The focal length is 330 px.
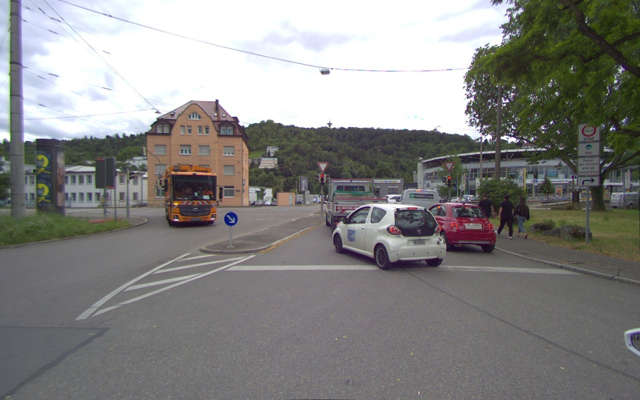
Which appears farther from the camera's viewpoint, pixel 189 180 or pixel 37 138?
pixel 37 138

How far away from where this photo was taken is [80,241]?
12147 millimetres

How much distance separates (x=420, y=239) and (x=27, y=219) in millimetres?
15451

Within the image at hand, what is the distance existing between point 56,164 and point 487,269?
2524cm

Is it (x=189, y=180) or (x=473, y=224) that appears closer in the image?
(x=473, y=224)

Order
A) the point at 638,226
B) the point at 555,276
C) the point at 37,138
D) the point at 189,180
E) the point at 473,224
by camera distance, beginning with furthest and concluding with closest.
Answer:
1. the point at 37,138
2. the point at 189,180
3. the point at 638,226
4. the point at 473,224
5. the point at 555,276

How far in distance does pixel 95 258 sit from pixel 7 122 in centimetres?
1308

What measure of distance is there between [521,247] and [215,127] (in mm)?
53816

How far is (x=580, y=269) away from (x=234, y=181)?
5334 cm

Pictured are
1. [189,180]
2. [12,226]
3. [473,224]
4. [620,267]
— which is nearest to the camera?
[620,267]

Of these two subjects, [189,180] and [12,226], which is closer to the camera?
[12,226]

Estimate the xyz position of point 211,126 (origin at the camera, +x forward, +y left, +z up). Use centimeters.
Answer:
(5551, 1882, 1229)

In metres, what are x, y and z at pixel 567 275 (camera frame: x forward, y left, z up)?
(7.47, -5.58, -1.59)

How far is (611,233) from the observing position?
12.5 m

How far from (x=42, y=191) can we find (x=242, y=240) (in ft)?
58.7

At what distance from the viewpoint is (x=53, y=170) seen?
20.9m

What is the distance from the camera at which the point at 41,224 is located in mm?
13823

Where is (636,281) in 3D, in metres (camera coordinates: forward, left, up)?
(6.94, -6.65, -1.61)

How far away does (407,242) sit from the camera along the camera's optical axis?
282 inches

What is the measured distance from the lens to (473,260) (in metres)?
8.70

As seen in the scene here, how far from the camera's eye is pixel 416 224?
292 inches

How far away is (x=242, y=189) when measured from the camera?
6159cm

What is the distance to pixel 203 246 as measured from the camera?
9.72 metres
